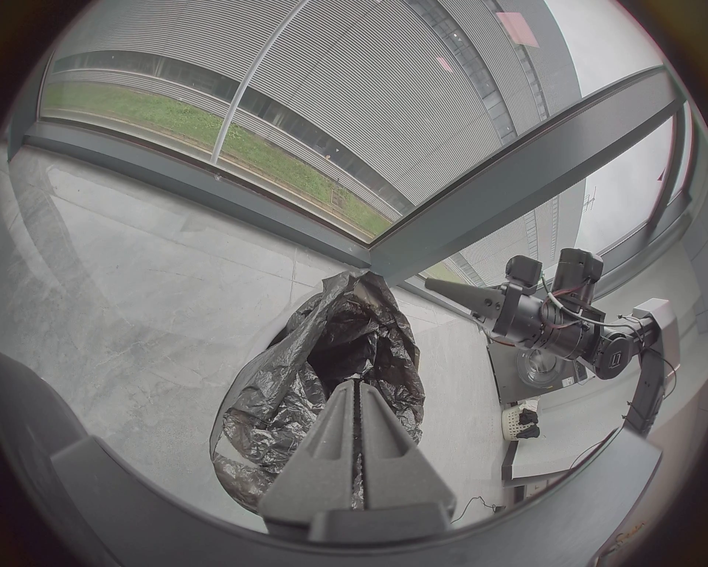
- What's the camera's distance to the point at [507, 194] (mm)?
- 341 millimetres.
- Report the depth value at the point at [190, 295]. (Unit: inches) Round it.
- 11 inches.
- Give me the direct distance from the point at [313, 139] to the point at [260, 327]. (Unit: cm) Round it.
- 42 centimetres.
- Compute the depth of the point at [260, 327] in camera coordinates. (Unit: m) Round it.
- 0.37 metres.
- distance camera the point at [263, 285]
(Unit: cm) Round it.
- 41 centimetres.
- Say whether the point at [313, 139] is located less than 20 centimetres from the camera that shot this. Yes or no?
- No.
